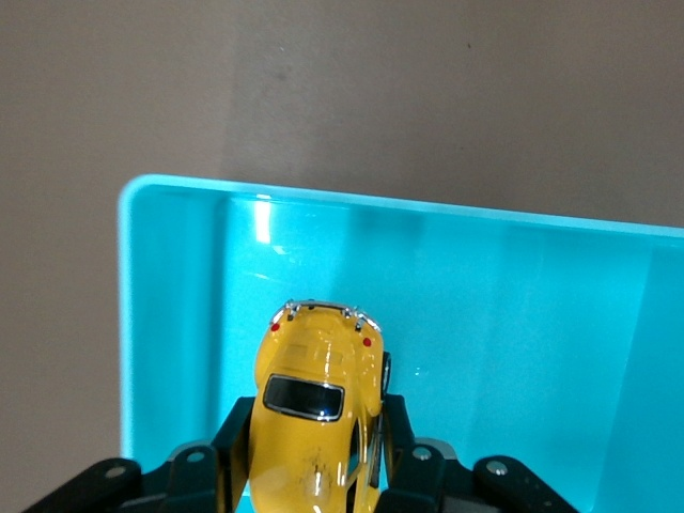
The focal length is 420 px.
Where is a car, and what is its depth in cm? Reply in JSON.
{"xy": [322, 369], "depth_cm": 12.6}
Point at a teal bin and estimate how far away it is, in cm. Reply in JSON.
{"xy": [532, 328], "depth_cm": 29.1}
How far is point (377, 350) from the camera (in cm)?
14.0
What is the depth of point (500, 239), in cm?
27.7
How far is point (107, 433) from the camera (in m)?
0.30
